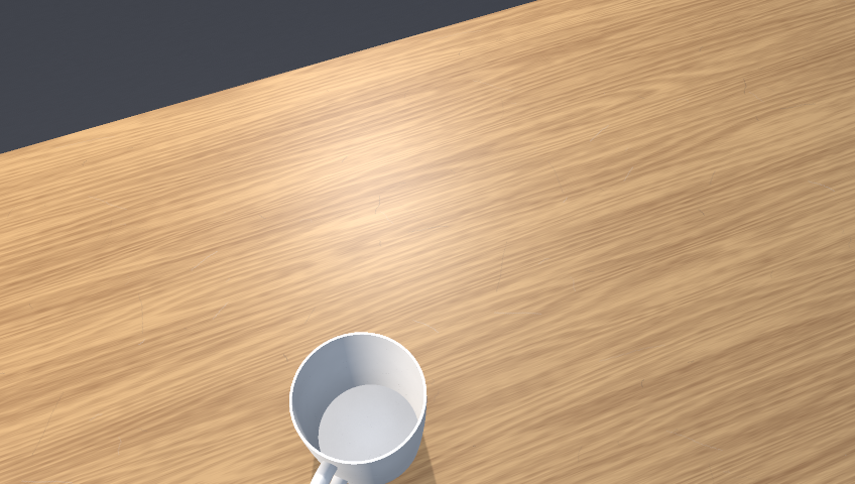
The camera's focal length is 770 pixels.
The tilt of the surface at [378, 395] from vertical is 90 deg.
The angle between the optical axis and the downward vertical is 31 deg.
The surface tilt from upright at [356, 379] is 6 deg.
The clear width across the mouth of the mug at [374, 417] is 7.9 centimetres.
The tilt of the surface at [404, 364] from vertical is 3 deg.
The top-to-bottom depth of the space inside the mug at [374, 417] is 7.3 centimetres.
